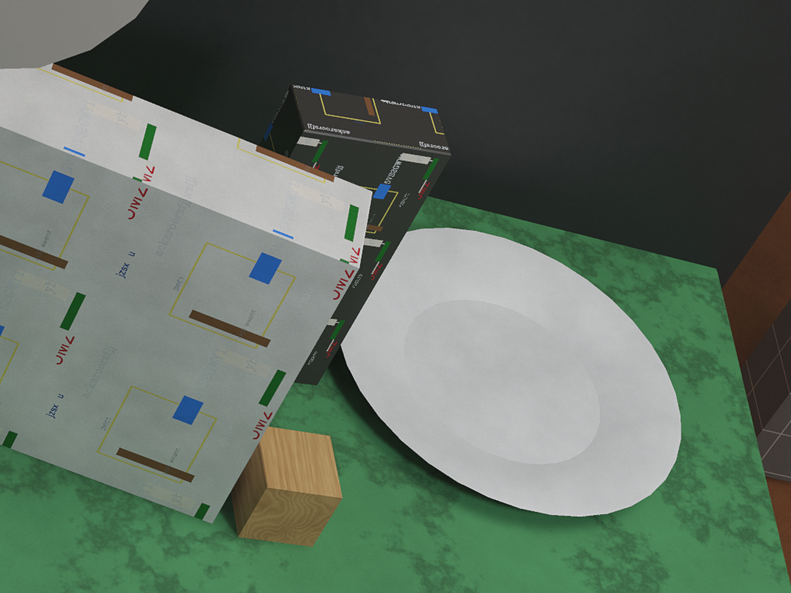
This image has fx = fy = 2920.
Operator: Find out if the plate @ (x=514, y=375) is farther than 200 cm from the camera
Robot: No.
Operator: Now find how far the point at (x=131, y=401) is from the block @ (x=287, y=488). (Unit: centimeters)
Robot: 9 cm.
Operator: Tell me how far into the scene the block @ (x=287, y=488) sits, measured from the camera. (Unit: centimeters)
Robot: 146 cm.
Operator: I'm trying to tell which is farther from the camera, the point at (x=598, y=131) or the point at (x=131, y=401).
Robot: The point at (x=598, y=131).
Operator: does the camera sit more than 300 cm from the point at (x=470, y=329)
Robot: No.
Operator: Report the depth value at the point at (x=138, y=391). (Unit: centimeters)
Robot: 143 cm.
